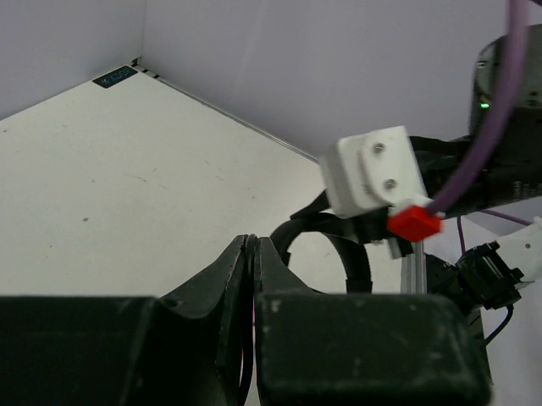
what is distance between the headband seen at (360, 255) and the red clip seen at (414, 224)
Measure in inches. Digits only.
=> 6.5
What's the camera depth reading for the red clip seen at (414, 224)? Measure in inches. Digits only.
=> 6.1
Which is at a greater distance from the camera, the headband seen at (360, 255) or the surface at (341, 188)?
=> headband seen at (360, 255)
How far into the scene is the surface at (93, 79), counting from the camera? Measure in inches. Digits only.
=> 26.0
